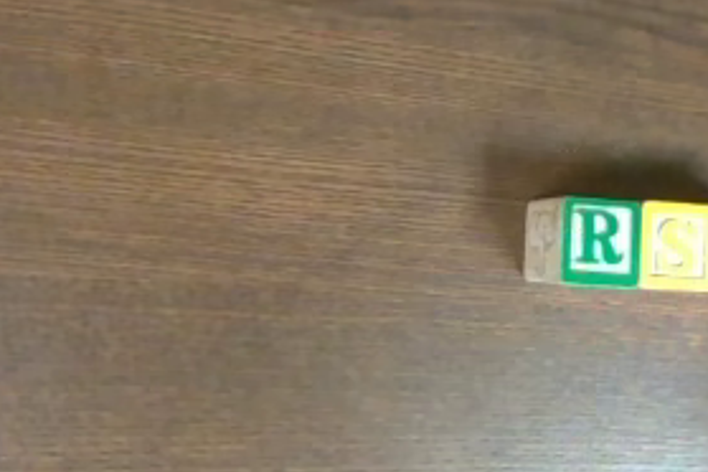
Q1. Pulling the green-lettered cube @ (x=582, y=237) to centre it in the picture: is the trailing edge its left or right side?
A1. Right.

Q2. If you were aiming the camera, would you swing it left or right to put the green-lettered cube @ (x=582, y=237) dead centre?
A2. Right.

